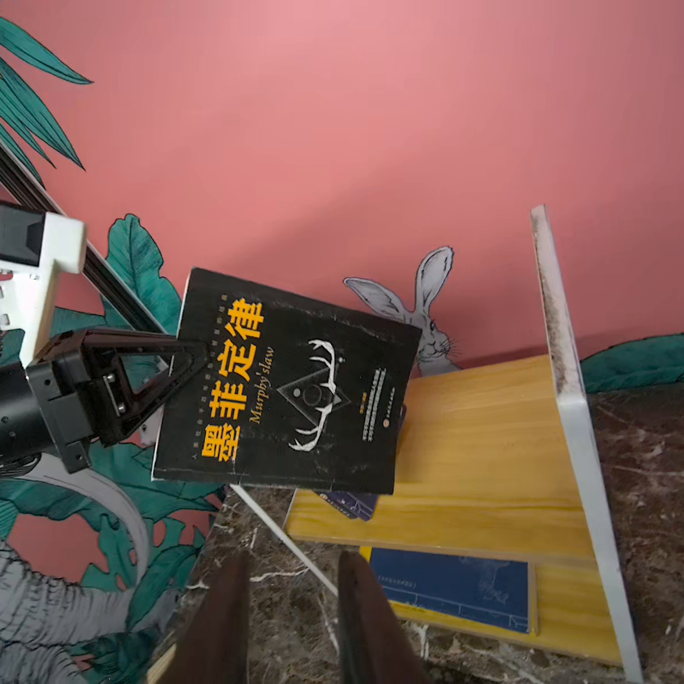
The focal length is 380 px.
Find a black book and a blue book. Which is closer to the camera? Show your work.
Black book: pixel (285, 414), depth: about 30.6 cm
Blue book: pixel (479, 590), depth: about 41.7 cm
Comparison: 30.6 < 41.7
Closer to the camera: black book
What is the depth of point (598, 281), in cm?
49.3
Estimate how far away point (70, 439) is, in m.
0.22
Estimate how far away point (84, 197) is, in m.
0.71
